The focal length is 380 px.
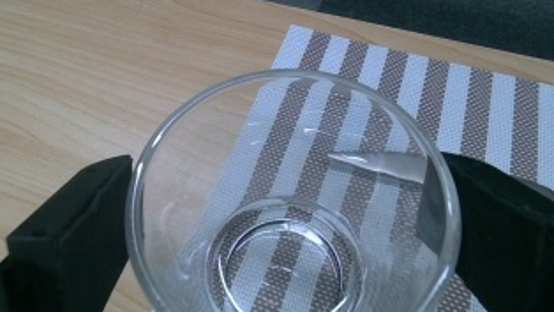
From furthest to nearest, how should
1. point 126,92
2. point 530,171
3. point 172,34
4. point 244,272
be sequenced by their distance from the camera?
point 172,34
point 126,92
point 530,171
point 244,272

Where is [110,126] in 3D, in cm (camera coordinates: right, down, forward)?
(-8.9, -1.6, 19.9)

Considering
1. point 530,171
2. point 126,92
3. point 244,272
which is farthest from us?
point 126,92

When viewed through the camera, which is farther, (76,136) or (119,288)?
(76,136)

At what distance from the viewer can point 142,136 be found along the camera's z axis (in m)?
0.195

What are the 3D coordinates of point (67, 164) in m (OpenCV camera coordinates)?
(-0.106, 0.004, 0.187)

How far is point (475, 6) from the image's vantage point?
123.4 cm

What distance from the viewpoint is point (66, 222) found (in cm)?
6.2

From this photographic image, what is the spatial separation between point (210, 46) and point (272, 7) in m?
0.051

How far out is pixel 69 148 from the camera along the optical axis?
0.192 meters

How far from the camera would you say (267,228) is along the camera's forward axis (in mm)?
157

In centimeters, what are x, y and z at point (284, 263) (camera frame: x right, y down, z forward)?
(0.3, 4.2, 15.2)

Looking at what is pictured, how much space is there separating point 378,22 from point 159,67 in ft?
3.656

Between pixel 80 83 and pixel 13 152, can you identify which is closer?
pixel 13 152

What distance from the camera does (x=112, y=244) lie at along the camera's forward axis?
0.077 meters

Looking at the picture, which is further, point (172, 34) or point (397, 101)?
point (172, 34)

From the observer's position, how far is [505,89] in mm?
212

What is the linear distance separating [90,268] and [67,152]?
144 millimetres

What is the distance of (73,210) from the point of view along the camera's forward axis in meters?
0.066

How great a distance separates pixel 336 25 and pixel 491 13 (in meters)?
1.216

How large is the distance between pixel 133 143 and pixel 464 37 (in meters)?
1.207

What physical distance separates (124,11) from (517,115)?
24.0cm

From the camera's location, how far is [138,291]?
0.157 metres
